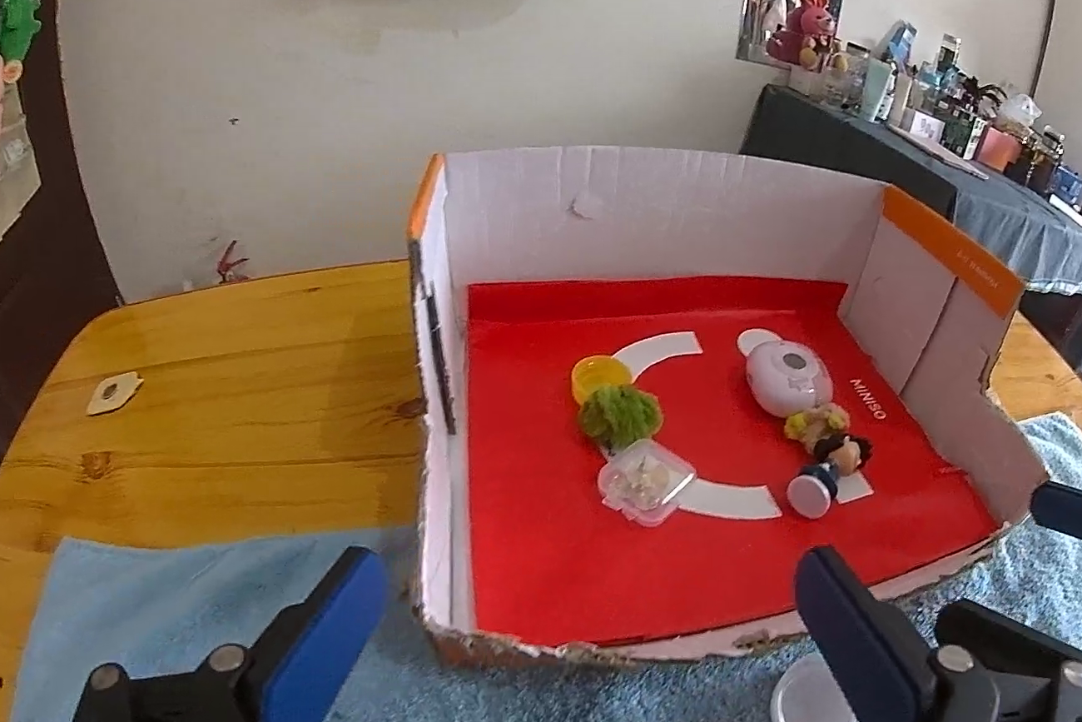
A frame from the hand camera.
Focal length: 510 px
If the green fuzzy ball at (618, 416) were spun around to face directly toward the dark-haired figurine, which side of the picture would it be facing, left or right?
right
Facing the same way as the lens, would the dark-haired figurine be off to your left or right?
right
